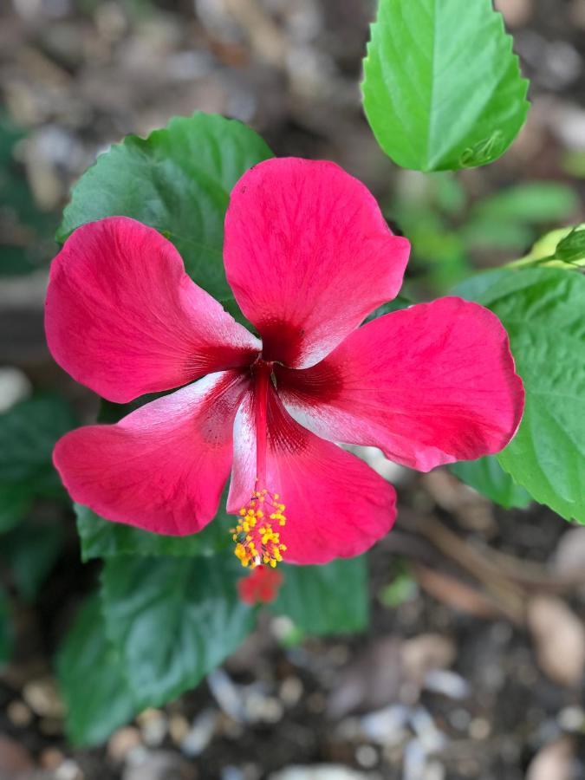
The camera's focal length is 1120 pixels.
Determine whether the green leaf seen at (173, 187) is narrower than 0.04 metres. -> No
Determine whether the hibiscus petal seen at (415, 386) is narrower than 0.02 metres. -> No
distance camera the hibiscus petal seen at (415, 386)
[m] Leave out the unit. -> 0.277
